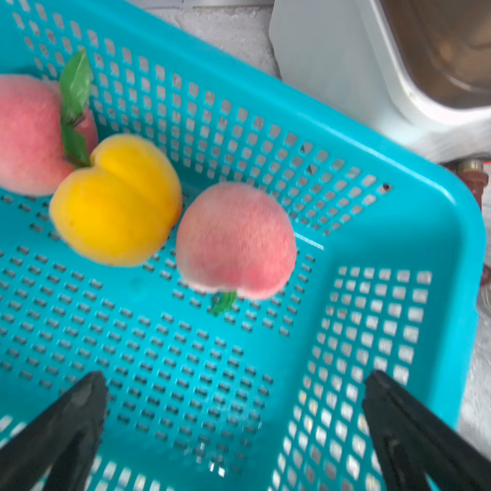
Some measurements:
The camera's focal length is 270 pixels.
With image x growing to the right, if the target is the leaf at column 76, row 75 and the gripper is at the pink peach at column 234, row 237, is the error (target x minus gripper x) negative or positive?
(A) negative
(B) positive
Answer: A
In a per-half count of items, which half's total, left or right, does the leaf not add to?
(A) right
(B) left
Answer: A
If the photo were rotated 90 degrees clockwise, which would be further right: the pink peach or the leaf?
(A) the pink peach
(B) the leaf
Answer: B
